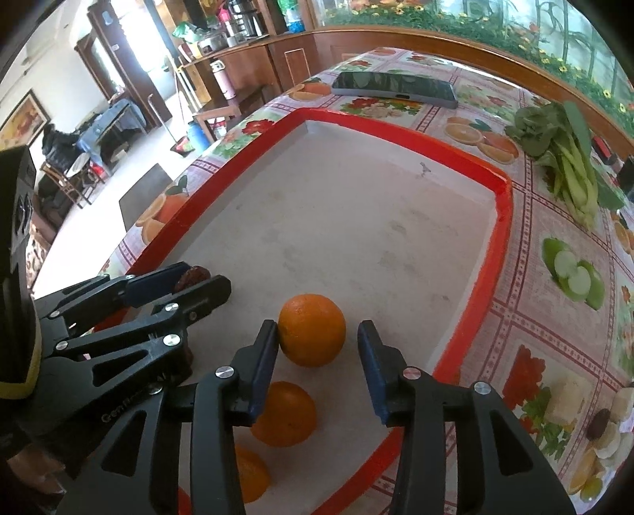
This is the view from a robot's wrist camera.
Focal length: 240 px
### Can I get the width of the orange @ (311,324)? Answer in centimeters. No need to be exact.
About 3 cm.

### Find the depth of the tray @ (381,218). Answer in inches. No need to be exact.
About 6 in.

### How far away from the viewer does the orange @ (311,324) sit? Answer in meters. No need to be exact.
About 0.10 m.

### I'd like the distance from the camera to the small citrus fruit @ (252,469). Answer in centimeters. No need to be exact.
About 8 cm.

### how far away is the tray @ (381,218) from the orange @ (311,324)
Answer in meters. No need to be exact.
About 0.09 m.

